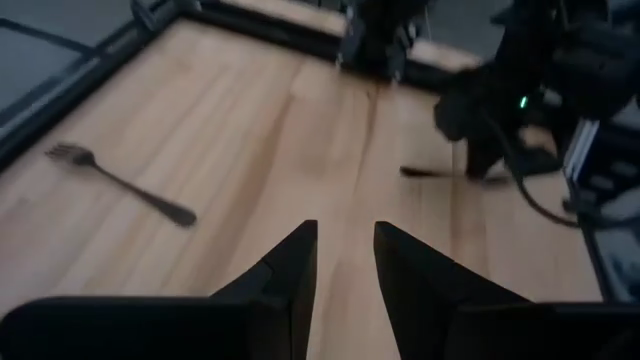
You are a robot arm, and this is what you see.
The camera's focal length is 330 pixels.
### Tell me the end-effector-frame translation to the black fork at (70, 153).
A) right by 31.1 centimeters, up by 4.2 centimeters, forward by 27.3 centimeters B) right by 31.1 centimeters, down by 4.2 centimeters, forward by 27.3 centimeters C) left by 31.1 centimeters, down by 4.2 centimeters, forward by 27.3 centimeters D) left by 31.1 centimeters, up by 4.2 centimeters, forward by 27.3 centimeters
C

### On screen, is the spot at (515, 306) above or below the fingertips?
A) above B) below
B

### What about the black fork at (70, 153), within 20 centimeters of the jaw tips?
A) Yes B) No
B

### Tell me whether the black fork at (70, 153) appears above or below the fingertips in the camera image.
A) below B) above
B

